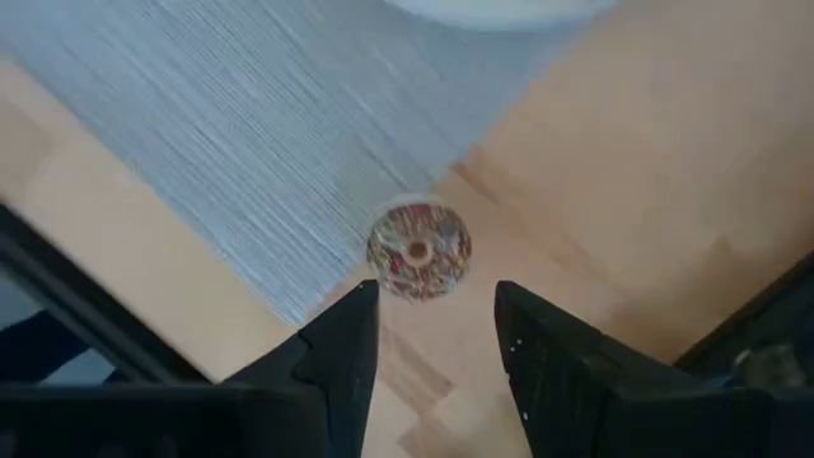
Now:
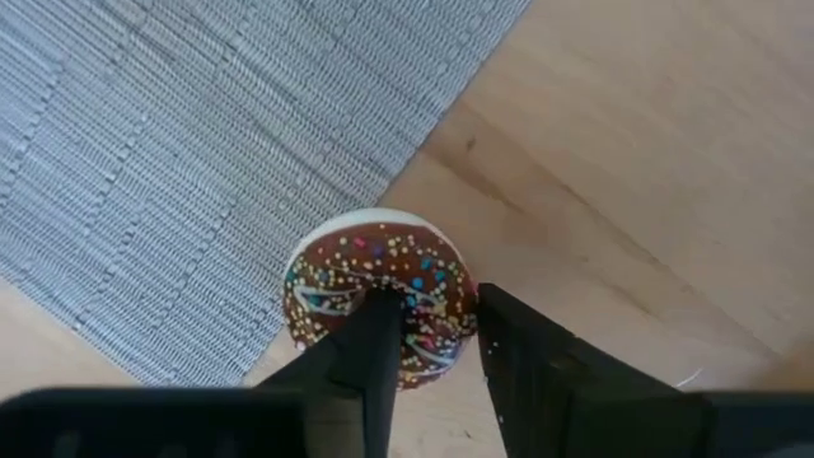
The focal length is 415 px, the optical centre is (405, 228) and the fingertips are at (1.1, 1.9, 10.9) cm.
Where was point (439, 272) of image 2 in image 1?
[457, 233]
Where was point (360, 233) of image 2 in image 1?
[418, 207]
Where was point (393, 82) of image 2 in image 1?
[441, 131]
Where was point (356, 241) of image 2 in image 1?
[416, 210]
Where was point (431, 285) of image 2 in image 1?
[453, 239]
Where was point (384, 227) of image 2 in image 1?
[431, 205]
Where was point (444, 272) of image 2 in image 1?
[460, 233]
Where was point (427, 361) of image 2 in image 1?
[443, 281]
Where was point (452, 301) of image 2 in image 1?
[462, 249]
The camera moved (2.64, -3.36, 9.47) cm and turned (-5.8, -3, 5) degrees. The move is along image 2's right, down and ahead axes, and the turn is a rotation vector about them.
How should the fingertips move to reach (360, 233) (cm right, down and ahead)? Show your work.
Match in image 1: (418, 207)
Lens distortion: small
With the camera's turn undone = (418, 207) rotated by (5.8, 3, -5) degrees = (436, 162)
Shift in x = 436 − 360 = 76 px
Pixels from centre = 436 − 405 = 31 px
Depth = (focal length × move right − pixels from centre × move ahead) ÷ shift = (415 × 2.64 − 31 × 9.47) ÷ 76 = (1095.6 − 293.57) ÷ 76 = 802.03 ÷ 76 = 10.6 cm
Right of the camera = (x − centre x) × depth ÷ focal length = (360 − 405) × 10.6 ÷ 415 = -1.1 cm
Down from the camera = (y − centre y) × depth ÷ focal length = (233 − 228) × 10.6 ÷ 415 = 0.1 cm
From the fingertips = (right, down, depth) − fingertips = (-1.1, 0.1, 10.6) − (1.1, 1.9, 10.9) = (-2.2, -1.8, -0.3) cm
Would closing now pinch that exact spot? maybe
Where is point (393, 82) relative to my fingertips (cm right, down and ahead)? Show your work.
Match in image 1: (441, 131)
Lens distortion: small
With the camera's turn undone = (441, 131) rotated by (5.8, 3, -5) degrees = (454, 81)
Shift in x = 454 − 393 = 61 px
Pixels from centre = 454 − 405 = 49 px
Depth = (focal length × move right − pixels from centre × move ahead) ÷ shift = (415 × 2.64 − 49 × 9.47) ÷ 61 = (1095.6 − 464.03) ÷ 61 = 631.57 ÷ 61 = 10.4 cm
Right of the camera = (x − centre x) × depth ÷ focal length = (393 − 405) × 10.4 ÷ 415 = -0.3 cm
Down from the camera = (y − centre y) × depth ÷ focal length = (82 − 228) × 10.4 ÷ 415 = -3.7 cm
From the fingertips = (right, down, depth) − fingertips = (-0.3, -3.7, 10.4) − (1.1, 1.9, 10.9) = (-1.4, -5.6, -0.5) cm
Would closing now pinch that exact spot? no
